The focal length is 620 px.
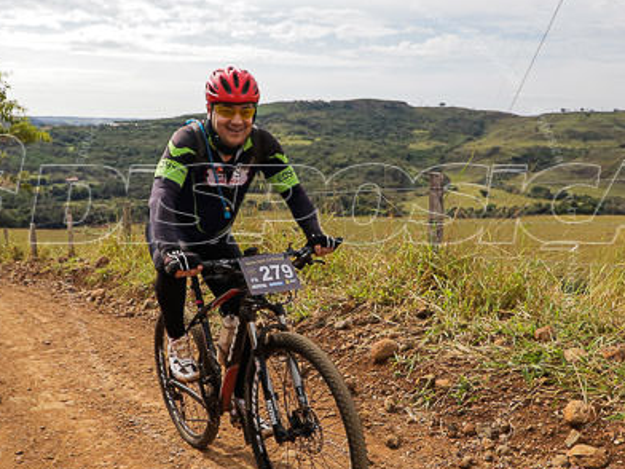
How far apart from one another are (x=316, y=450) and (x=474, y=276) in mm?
3298

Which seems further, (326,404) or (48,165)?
(48,165)

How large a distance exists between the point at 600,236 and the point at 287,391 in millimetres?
4327

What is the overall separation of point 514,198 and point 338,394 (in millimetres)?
5002

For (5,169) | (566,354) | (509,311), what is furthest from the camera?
(5,169)

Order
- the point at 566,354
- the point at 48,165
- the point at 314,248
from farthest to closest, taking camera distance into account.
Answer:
the point at 48,165 > the point at 566,354 > the point at 314,248

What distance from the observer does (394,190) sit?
842 cm

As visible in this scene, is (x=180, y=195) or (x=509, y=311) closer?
(x=180, y=195)

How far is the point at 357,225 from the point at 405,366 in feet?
10.1

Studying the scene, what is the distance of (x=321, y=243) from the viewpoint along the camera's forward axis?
3.71 meters

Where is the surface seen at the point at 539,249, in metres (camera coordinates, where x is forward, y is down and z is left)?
(6.31, 0.16, -2.34)

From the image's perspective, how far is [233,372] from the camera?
3712mm

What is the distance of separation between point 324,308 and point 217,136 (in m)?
3.31

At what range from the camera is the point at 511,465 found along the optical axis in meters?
3.99

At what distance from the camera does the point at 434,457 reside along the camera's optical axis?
4205 millimetres

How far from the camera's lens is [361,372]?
5527 mm

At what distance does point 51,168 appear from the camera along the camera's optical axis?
14.0 metres

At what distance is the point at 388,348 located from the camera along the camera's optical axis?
5589mm

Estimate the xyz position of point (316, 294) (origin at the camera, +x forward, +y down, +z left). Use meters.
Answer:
(7.13, 0.70, -0.05)

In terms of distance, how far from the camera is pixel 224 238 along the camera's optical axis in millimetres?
4047

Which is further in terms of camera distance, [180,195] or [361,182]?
[361,182]

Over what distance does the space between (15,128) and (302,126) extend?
2903 cm

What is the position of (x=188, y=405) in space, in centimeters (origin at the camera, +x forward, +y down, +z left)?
(521, 146, 104)
